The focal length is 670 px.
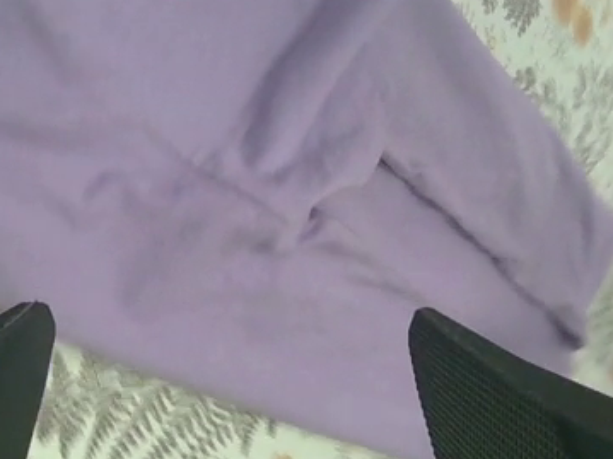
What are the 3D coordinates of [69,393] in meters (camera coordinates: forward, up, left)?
(0.253, -0.064, 0.093)

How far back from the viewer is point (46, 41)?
221 mm

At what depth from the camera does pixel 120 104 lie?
9.68 inches

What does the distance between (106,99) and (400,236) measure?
0.659 ft

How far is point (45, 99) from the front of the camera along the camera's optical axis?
0.22m

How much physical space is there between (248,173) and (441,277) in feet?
0.62

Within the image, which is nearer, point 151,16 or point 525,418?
point 525,418

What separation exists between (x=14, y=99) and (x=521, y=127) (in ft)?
1.11

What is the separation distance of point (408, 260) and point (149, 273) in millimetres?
180

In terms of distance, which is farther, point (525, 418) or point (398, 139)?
point (398, 139)

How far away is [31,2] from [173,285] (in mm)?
125

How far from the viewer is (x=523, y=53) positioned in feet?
1.51

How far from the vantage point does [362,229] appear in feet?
1.19

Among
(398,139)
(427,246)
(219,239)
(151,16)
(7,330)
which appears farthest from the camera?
(427,246)

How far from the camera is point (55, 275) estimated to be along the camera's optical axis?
0.24 m

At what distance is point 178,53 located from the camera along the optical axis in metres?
0.26

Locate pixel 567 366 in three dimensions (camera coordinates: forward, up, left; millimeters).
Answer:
(630, -124, -234)

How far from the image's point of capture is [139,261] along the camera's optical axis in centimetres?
26.5

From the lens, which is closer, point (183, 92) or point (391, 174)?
point (183, 92)

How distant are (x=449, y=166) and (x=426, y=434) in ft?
0.60

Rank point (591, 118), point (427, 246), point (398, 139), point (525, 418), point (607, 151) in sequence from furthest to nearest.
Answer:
1. point (607, 151)
2. point (591, 118)
3. point (427, 246)
4. point (398, 139)
5. point (525, 418)

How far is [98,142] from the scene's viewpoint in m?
0.24

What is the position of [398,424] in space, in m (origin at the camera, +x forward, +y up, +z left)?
(0.432, -0.124, -0.058)
